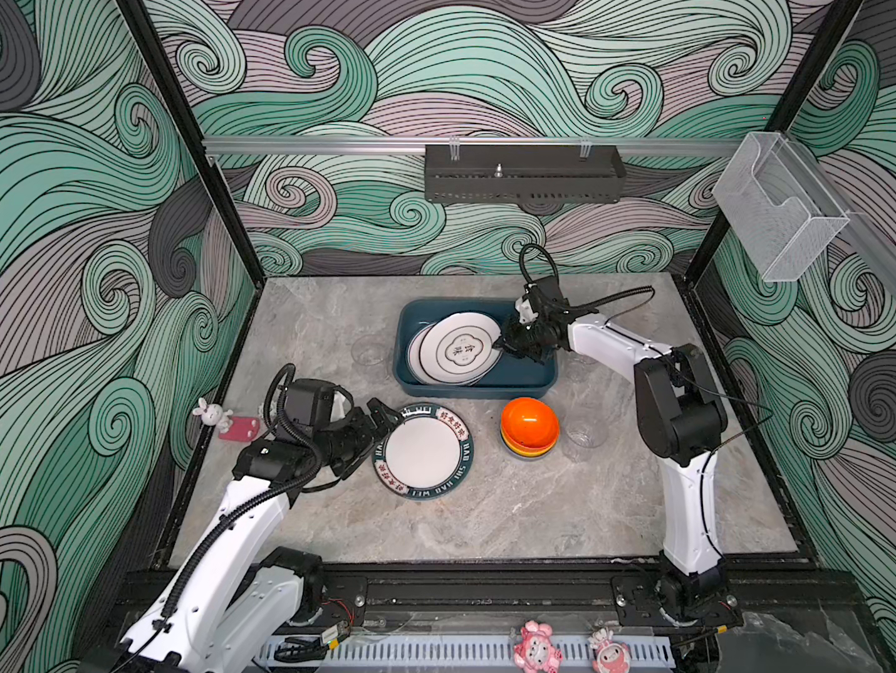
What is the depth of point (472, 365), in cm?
100.2
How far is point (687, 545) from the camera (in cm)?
62.9
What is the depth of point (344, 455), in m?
0.681
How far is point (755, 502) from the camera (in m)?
0.863
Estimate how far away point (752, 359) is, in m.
1.050
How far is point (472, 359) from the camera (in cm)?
101.6
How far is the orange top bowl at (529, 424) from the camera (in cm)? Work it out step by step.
Opposite edges: (508, 403), (550, 445)
Actual span ≈ 10.9 cm
Apparent span = sqrt((550 - 508)^2 + (445 - 403)^2) = 59 px
Focal length ≈ 460 px
Depth = focal length * actual span / apparent span = 460 * 10.9 / 59 = 85.0 cm
